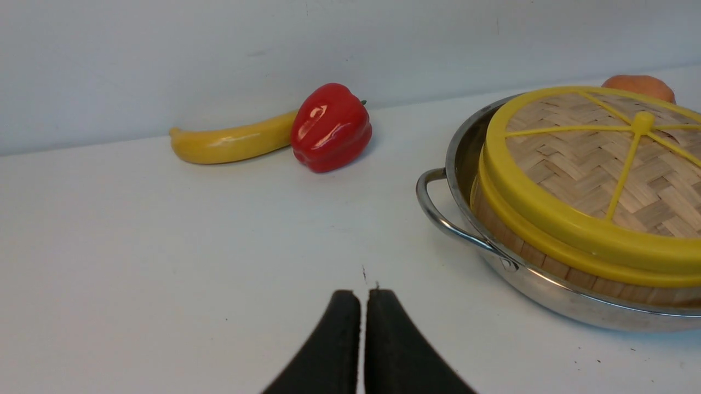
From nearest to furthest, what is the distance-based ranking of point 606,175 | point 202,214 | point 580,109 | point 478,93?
point 606,175
point 580,109
point 202,214
point 478,93

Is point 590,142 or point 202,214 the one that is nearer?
point 590,142

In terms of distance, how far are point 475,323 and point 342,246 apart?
0.13 m

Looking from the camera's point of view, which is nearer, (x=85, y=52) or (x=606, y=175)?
(x=606, y=175)

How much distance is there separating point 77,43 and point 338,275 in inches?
14.19

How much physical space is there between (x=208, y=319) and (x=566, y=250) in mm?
272

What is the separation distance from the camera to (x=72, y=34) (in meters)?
0.50

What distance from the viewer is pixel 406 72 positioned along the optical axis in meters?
0.60

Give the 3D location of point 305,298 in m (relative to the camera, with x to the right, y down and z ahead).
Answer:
(-0.038, 0.078, 0.405)

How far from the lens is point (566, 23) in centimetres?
59.7

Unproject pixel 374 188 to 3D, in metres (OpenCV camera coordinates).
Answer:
(0.023, -0.015, 0.507)

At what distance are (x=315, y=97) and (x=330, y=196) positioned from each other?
0.342ft

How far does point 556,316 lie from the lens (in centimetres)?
38.7

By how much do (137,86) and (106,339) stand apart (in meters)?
0.29

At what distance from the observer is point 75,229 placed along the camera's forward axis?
473mm

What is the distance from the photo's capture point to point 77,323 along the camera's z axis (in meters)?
0.39

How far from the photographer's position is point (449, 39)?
58.6 cm

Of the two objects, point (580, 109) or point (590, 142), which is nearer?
point (590, 142)

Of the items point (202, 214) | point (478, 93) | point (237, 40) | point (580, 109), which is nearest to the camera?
point (580, 109)

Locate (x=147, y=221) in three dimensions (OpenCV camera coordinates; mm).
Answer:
(-197, 18, 478)

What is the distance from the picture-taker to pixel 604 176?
1.179 ft

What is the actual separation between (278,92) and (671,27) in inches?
19.58

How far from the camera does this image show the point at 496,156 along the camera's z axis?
0.38 meters
